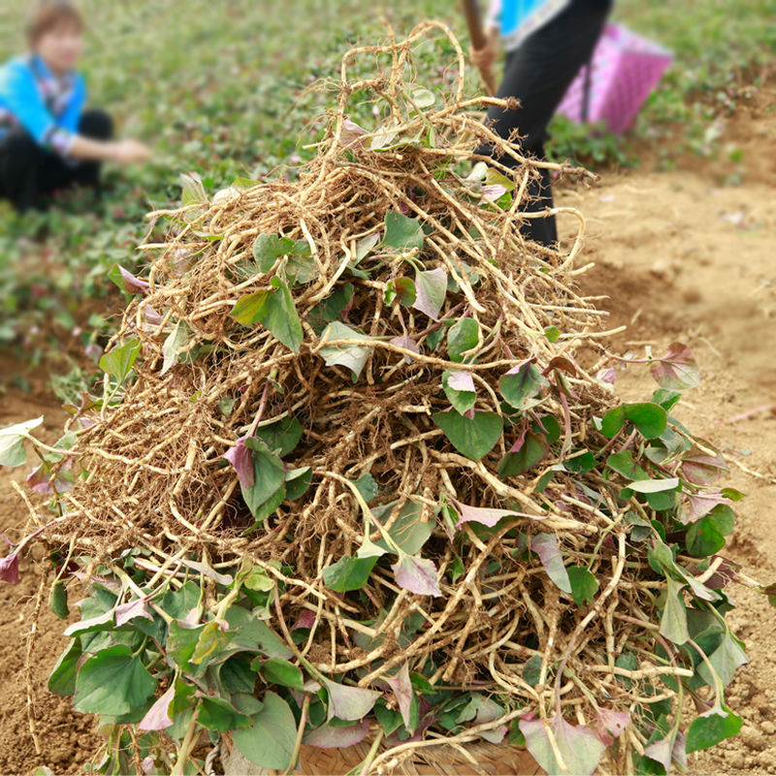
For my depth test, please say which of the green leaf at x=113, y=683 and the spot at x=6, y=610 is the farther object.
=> The spot at x=6, y=610
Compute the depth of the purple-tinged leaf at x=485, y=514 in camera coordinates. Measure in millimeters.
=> 842 mm
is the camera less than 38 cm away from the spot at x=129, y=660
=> No
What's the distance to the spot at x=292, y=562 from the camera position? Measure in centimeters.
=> 90.8 cm
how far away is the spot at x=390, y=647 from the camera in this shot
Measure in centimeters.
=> 85.8 cm
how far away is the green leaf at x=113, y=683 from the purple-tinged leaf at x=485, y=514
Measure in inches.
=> 11.1 in
